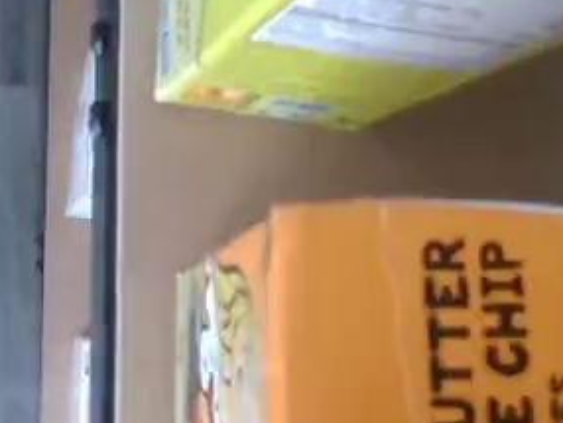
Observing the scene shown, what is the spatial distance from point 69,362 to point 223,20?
72.3 cm

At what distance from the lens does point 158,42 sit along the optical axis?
26.3 centimetres

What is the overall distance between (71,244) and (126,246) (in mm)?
656

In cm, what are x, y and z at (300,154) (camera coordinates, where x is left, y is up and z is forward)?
(-0.4, 1.3, 27.5)

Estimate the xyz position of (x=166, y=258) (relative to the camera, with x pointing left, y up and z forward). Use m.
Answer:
(0.026, -0.011, 0.266)

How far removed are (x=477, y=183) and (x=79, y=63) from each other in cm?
67.6

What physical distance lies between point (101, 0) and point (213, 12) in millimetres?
87

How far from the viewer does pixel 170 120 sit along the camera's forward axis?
269mm

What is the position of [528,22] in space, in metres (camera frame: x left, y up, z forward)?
(-0.036, 0.028, 0.177)

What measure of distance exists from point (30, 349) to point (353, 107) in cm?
76.0

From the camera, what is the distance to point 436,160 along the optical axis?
282mm

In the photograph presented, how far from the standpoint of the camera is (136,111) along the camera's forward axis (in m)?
0.27

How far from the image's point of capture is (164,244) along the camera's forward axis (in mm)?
266

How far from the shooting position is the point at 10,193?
3.194ft

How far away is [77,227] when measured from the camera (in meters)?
0.91

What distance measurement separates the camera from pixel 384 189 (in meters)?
0.28

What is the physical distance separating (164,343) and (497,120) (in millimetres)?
95

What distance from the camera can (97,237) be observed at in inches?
11.87
